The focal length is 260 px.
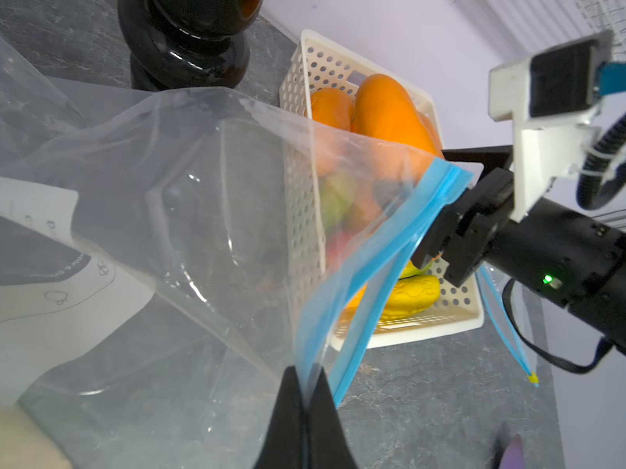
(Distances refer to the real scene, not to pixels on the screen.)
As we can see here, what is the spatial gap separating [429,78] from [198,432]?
0.575m

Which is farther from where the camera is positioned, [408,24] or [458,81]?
[458,81]

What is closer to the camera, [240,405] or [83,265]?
[83,265]

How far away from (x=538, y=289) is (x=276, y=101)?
1.140 ft

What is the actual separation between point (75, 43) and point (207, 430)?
0.372m

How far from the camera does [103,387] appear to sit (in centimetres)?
19.9

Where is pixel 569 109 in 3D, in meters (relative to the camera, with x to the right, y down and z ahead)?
(0.117, -0.054, 0.128)

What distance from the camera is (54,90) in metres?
0.226

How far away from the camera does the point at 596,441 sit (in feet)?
1.782

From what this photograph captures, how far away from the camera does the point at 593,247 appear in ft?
0.507

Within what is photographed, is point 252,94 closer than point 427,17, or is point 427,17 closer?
point 252,94

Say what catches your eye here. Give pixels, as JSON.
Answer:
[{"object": "zip-top bag", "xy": [160, 227]}]

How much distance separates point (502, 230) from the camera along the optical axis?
176 millimetres

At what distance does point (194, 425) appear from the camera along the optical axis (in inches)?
8.92

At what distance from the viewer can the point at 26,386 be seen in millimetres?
177

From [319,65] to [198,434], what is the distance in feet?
1.356

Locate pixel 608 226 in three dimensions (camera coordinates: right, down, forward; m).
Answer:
(0.168, -0.005, 0.161)

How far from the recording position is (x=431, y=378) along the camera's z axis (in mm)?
404
